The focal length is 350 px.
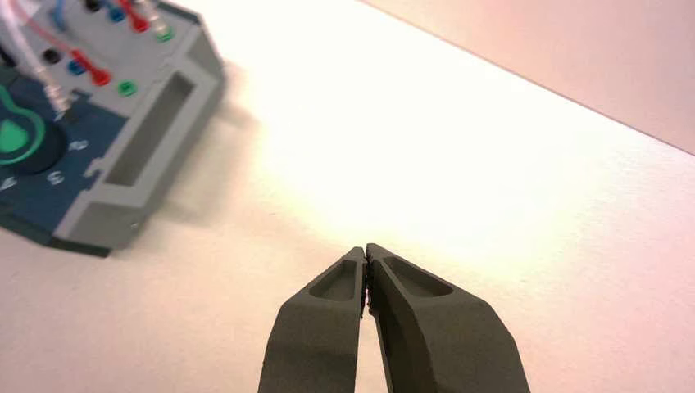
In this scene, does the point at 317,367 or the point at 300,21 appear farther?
the point at 300,21

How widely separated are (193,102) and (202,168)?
0.260 feet

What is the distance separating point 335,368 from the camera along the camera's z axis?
0.07 meters

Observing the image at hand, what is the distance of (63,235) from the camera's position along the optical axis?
9.75 inches

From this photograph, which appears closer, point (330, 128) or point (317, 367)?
point (317, 367)

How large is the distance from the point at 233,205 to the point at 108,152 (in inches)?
4.45

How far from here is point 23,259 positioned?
1.043ft

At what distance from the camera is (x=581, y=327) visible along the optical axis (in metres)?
0.32

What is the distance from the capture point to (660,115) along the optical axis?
358 mm

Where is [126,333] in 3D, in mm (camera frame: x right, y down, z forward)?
(-194, 123, 305)

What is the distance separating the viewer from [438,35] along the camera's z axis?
40.0 centimetres

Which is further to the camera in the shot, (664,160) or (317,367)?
(664,160)

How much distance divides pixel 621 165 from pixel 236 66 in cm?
42.6

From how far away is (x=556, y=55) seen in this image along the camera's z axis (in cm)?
36.0

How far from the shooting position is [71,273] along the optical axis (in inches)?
12.46

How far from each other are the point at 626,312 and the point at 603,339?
3.6 cm

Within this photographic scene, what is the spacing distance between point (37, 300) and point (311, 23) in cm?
38.5

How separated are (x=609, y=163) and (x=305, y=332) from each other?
1.364 feet

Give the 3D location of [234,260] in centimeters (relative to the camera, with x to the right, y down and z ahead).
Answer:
(-10.4, 6.2, 32.5)

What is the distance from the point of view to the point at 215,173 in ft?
1.14

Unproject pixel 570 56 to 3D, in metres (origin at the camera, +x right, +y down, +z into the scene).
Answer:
(0.230, -0.141, 0.355)
